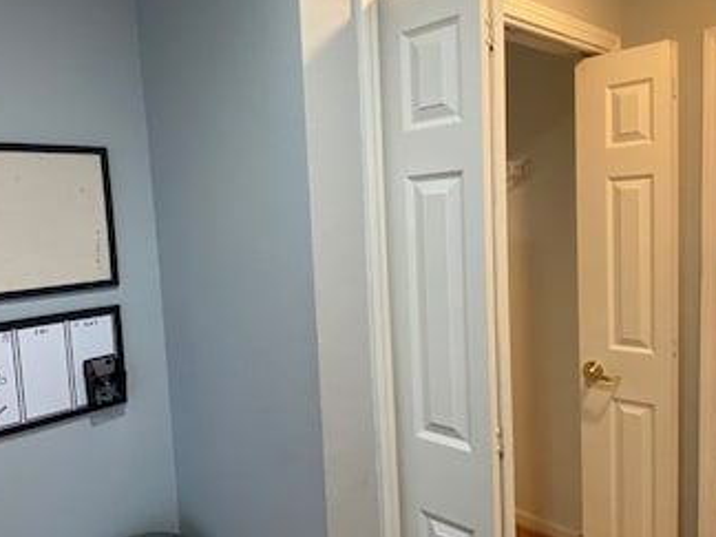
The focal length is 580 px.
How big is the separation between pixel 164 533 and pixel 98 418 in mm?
396

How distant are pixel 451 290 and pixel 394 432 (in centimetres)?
38

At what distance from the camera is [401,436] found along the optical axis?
140cm

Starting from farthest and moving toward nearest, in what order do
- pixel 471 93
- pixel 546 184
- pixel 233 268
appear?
pixel 546 184 → pixel 233 268 → pixel 471 93

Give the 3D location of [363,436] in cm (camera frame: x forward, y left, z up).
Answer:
(136, -1, -40)

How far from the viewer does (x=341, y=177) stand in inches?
50.3

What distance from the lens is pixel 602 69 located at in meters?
2.10

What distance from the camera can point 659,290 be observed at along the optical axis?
2.06m

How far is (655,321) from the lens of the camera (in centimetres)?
208

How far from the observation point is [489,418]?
123 centimetres

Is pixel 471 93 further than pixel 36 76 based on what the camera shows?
No

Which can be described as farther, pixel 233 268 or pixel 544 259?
pixel 544 259

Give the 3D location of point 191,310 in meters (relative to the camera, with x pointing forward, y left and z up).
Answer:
(1.64, 0.49, -0.12)

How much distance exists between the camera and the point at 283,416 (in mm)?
1363

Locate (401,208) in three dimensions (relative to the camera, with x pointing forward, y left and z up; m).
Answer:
(1.32, -0.09, 0.14)

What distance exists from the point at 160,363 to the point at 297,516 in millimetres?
685

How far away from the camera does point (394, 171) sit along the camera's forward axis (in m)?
1.32

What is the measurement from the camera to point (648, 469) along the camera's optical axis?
7.01ft

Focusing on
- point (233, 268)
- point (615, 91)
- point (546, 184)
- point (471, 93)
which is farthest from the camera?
point (546, 184)

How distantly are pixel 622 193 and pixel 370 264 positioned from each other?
3.98 feet

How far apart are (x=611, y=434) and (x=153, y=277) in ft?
5.74

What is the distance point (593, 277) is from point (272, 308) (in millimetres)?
1365
